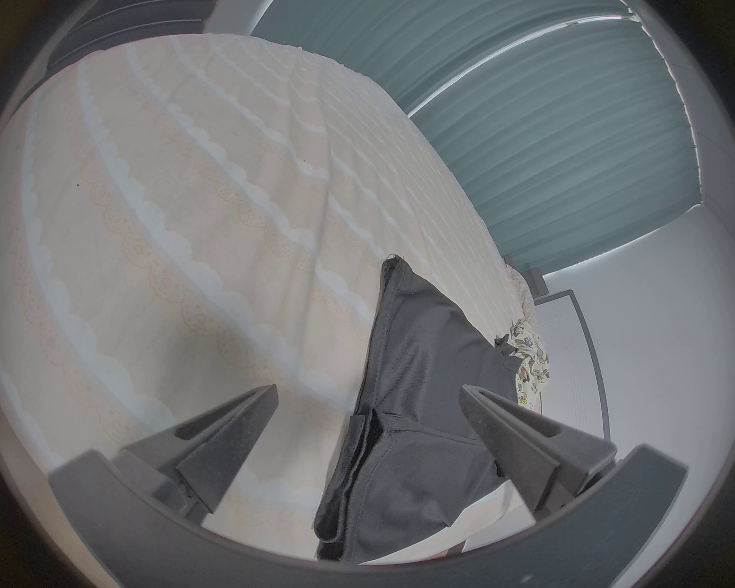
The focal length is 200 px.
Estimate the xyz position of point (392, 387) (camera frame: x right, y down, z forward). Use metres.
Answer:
(0.024, 0.085, 0.171)

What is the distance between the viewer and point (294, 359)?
12.6 centimetres

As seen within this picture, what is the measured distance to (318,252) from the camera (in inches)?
6.64

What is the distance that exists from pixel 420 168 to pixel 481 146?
1.05 m

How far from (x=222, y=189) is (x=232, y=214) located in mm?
25

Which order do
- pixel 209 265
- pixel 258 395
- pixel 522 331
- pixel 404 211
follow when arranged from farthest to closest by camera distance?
1. pixel 522 331
2. pixel 404 211
3. pixel 209 265
4. pixel 258 395

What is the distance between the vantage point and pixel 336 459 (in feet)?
0.39

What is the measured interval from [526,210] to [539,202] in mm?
120

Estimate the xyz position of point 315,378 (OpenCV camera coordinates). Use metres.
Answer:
(-0.036, 0.060, 0.132)

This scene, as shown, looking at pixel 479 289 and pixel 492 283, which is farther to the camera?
pixel 492 283

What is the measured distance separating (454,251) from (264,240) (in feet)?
1.37

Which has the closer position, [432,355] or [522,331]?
[432,355]

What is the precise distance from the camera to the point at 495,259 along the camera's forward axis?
0.93 meters

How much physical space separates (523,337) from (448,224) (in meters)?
0.54

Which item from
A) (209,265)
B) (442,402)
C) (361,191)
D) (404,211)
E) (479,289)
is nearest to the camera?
(209,265)

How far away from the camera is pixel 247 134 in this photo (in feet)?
0.48

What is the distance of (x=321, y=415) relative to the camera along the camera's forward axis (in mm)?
125

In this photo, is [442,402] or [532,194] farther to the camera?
[532,194]

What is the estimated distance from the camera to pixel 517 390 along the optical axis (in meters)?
0.51

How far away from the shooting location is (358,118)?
1.146ft

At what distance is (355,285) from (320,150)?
17.7 centimetres

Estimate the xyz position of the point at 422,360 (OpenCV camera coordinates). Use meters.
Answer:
(0.061, 0.072, 0.207)

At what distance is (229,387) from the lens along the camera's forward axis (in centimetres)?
9.3
